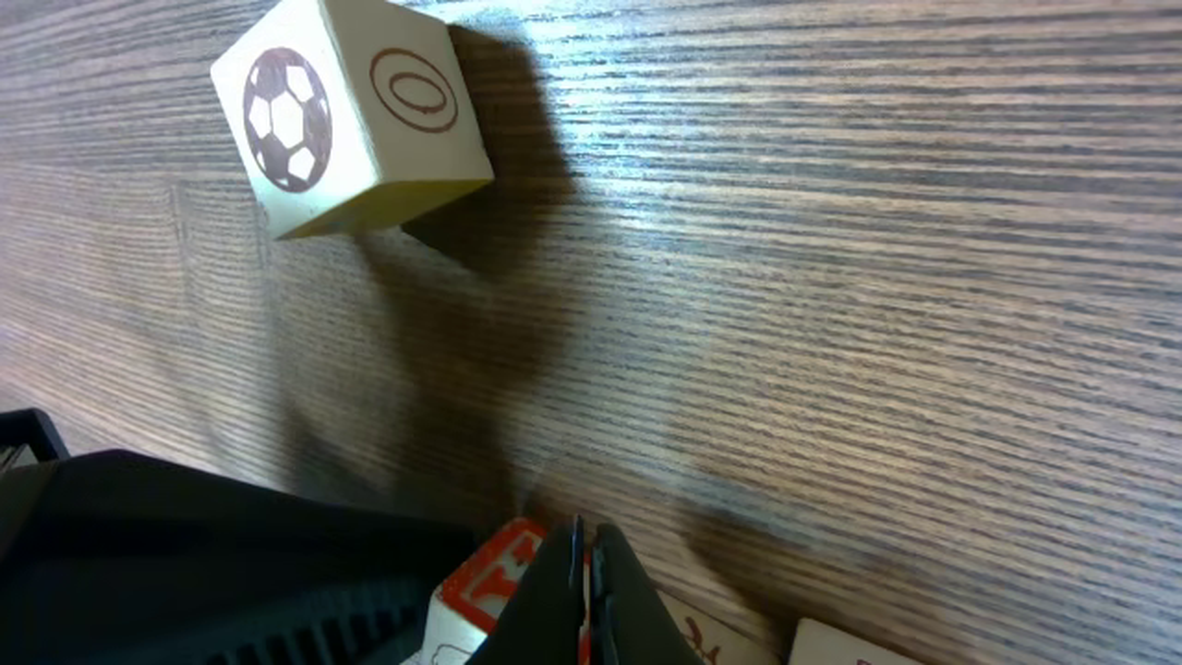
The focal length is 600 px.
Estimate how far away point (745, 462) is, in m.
0.104
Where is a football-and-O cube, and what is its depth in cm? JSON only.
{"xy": [338, 82], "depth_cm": 8.7}
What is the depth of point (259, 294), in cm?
15.8
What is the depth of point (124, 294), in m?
0.192
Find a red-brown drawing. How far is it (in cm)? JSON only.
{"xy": [285, 100], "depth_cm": 9.2}
